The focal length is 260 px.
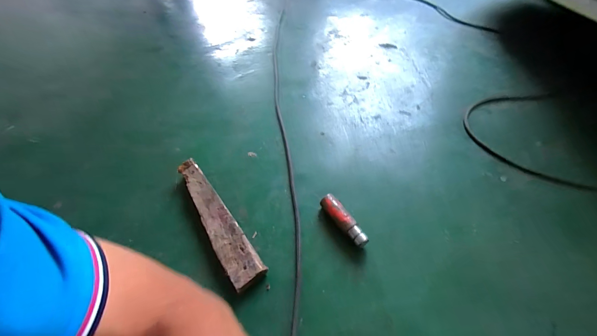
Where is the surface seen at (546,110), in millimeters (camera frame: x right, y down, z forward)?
(851, -198, 891)

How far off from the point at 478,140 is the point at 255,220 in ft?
2.33

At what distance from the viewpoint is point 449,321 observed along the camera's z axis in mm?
511

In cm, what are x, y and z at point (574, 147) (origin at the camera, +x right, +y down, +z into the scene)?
(84.4, -6.1, 79.5)

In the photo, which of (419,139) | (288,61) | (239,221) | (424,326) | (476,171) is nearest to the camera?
(424,326)

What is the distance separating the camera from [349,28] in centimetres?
126.8

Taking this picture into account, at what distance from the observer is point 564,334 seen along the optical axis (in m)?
0.49

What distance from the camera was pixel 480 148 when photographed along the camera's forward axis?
77.3 centimetres

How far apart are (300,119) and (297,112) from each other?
0.04 meters

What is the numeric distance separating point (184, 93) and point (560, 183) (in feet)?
4.06

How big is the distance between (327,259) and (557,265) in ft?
1.61

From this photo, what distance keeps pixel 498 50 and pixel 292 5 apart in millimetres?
1047

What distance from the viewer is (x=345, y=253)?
58.6 centimetres

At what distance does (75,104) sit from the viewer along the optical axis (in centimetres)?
100.8

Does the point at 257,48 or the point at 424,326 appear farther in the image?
the point at 257,48

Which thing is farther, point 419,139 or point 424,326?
point 419,139

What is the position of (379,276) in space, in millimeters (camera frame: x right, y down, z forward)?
(172, 231, 554)

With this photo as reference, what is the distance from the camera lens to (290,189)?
2.305 ft

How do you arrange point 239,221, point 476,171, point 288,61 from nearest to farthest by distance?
point 239,221 → point 476,171 → point 288,61

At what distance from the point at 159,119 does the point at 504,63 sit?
4.575 ft

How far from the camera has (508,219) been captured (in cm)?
63.0

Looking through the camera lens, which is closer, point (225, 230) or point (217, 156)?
point (225, 230)

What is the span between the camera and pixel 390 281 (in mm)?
550
